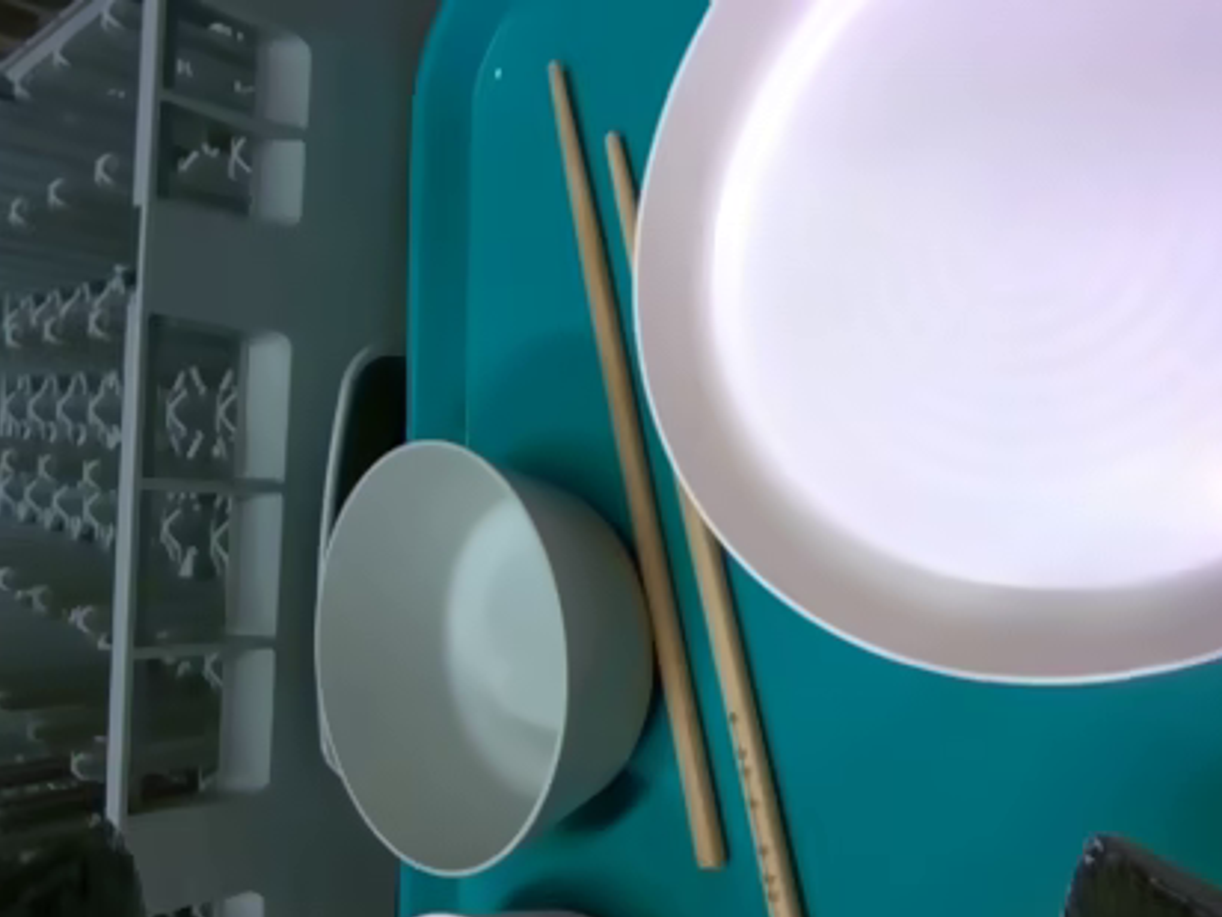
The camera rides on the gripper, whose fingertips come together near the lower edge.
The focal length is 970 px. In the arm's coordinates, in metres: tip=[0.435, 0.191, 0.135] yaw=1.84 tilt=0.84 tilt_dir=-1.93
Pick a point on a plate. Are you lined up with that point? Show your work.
Plate: pixel (1116, 327)
Going straight down, the gripper lands at: (1058, 713)
Error right in the image ≈ 0.012 m
Error up in the image ≈ 0.078 m
Image right, in the arm's axes = (cos(yaw), sin(yaw)) = (cos(1.84), sin(1.84)) = (-0.266, 0.964)
Image up, in the arm's axes = (-sin(yaw), cos(yaw)) = (-0.964, -0.266)
Move = error right * image right + error up * image up = 0.012 * (-0.266, 0.964) + 0.078 * (-0.964, -0.266) = (-0.078, -0.009) m
Target = tip + move = (0.435, 0.191) + (-0.078, -0.009) = (0.357, 0.182) m
Length of the move = sqrt((-0.078)^2 + (-0.009)^2) = 0.079 m
Lined up (within 0.02 m)? 0.079 >= 0.02, so no
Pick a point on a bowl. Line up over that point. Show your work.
Bowl: pixel (467, 660)
Going straight down, the gripper lands at: (1058, 713)
Error right in the image ≈ -0.192 m
Error up in the image ≈ -0.004 m
Image right, in the arm's axes = (cos(yaw), sin(yaw)) = (cos(1.84), sin(1.84)) = (-0.266, 0.964)
Image up, in the arm's axes = (-sin(yaw), cos(yaw)) = (-0.964, -0.266)
Move = error right * image right + error up * image up = -0.192 * (-0.266, 0.964) + (-0.004) * (-0.964, -0.266) = (0.055, -0.184) m
Target = tip + move = (0.435, 0.191) + (0.055, -0.184) = (0.490, 0.007) m
Length of the move = sqrt(0.055^2 + (-0.184)^2) = 0.192 m
Lined up to begin with (within 0.02 m)? 0.192 >= 0.02, so no
